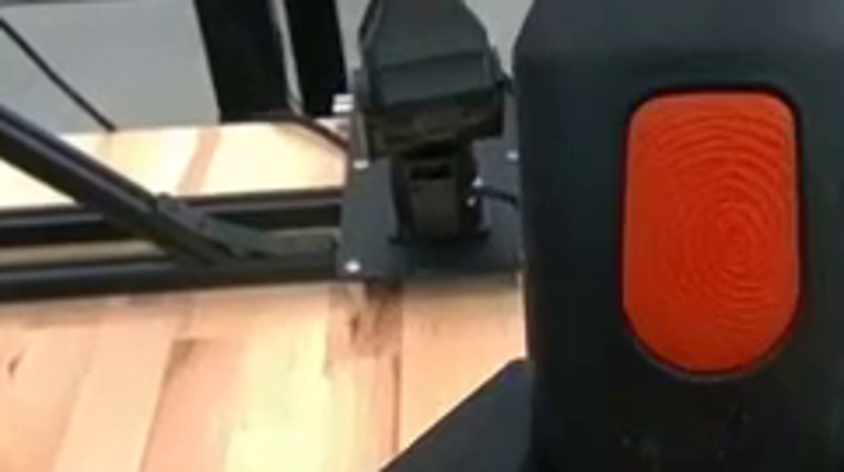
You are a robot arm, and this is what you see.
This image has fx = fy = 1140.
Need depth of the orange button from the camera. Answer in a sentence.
It's roughly 8.0 cm from the lens.
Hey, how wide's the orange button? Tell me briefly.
Around 1.2 cm across.
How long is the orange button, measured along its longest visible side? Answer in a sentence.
It's 2.0 cm long.
